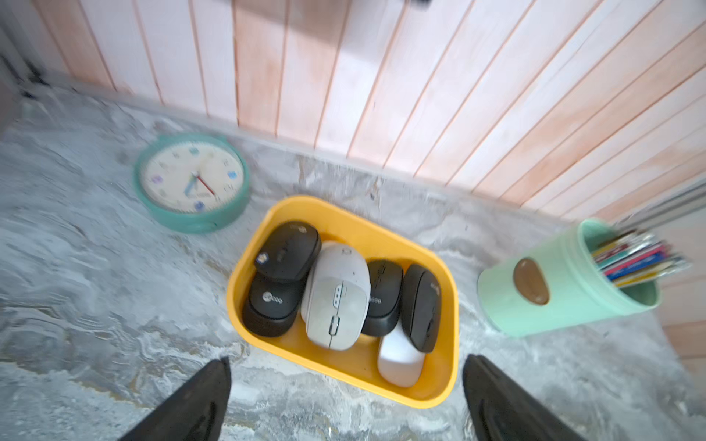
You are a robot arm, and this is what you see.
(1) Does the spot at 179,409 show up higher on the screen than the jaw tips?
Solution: No
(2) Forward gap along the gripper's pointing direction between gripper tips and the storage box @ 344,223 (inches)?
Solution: Approximately 8.4 in
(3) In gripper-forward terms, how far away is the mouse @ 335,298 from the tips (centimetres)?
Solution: Approximately 12.8 cm
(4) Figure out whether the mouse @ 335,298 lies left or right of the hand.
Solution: Left
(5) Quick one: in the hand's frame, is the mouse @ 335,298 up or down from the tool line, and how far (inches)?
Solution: Down: 3.4 in
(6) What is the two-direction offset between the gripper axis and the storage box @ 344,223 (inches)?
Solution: Left: 0.1 in / down: 1.9 in
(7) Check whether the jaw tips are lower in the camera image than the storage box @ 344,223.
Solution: Yes
